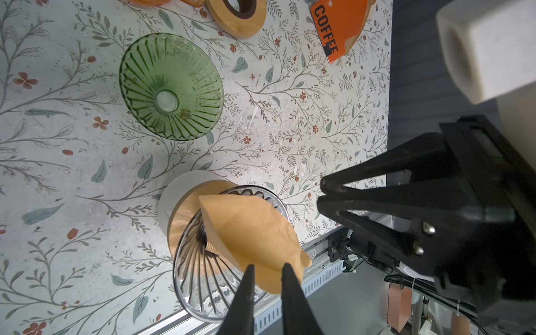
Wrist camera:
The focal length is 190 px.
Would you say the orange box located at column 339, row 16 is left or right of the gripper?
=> Right, judging by the image.
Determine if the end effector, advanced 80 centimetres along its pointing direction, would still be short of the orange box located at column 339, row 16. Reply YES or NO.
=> NO
